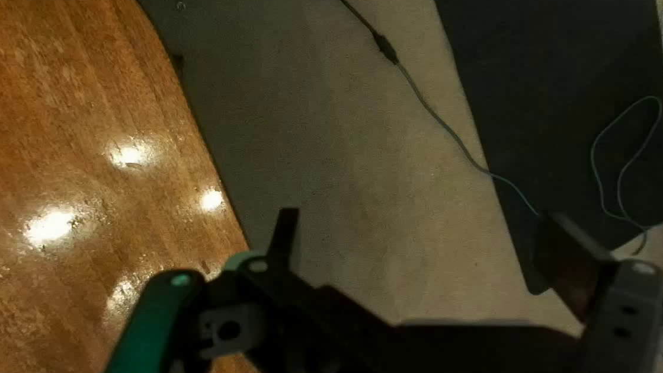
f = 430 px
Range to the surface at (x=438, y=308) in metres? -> 1.6
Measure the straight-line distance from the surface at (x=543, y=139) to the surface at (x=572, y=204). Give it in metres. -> 0.3
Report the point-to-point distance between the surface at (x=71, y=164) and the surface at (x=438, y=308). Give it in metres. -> 1.5
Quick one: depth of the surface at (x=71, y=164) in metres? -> 0.4
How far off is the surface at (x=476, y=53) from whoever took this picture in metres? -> 1.4
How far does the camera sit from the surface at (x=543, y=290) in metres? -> 1.7
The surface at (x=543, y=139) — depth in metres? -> 1.5
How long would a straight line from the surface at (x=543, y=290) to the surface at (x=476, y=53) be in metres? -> 1.0
